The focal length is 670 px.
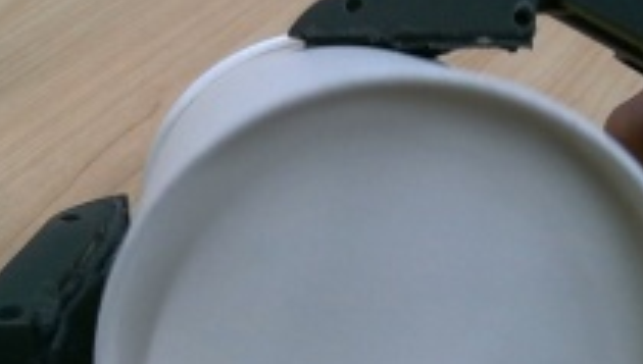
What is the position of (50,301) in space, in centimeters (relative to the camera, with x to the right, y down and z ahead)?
(-3.0, 1.3, 7.2)

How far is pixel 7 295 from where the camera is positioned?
7.2 cm

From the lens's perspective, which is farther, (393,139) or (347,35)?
(347,35)

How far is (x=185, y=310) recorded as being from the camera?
0.07 metres

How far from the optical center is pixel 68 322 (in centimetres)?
7.3

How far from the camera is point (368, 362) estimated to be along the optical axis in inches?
2.87

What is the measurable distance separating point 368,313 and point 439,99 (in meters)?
0.02

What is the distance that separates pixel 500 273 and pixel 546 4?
61 millimetres

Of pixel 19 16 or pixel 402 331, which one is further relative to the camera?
pixel 19 16

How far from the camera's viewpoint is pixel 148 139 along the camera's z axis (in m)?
0.23

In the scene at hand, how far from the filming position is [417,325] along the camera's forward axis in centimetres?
7.3

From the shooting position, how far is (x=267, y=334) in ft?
0.24

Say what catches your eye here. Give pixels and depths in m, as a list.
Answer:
- cup (396,325): 0.073 m

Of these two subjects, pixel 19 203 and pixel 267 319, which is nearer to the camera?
pixel 267 319

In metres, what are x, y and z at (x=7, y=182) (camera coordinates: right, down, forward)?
(-0.102, 0.000, 0.211)

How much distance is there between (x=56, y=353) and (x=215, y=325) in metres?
0.02

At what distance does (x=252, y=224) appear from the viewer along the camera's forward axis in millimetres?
70
